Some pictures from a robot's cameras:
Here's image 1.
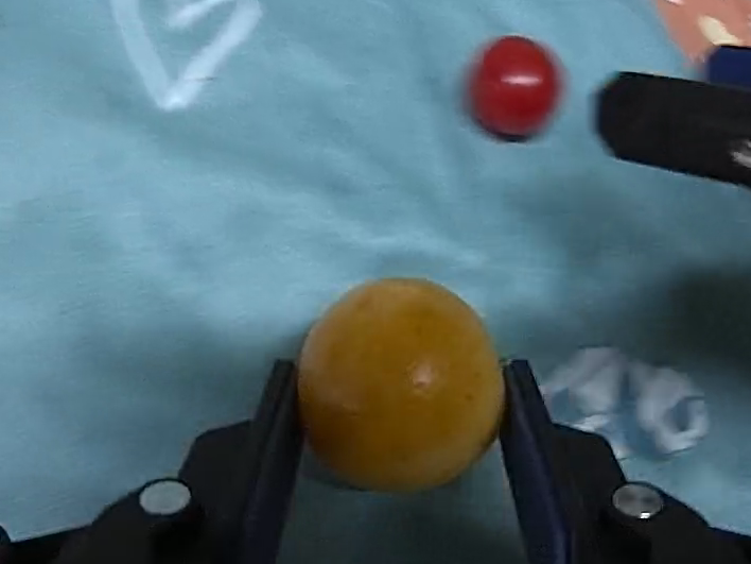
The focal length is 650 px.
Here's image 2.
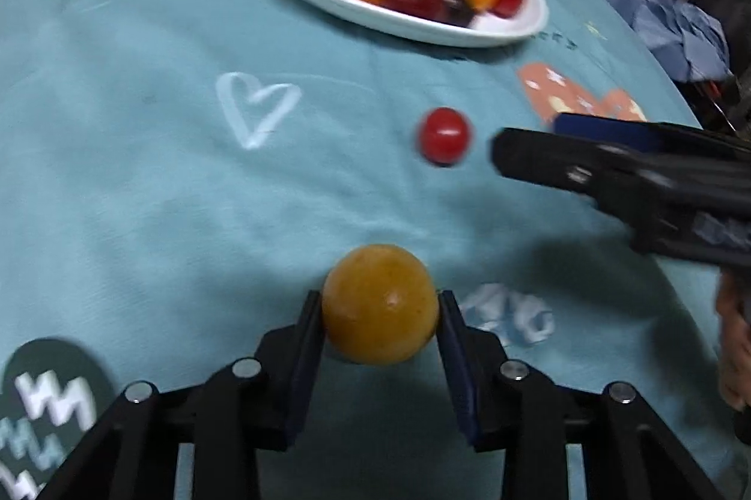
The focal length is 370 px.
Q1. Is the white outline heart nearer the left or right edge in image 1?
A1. left

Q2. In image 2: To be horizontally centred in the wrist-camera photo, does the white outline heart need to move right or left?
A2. right

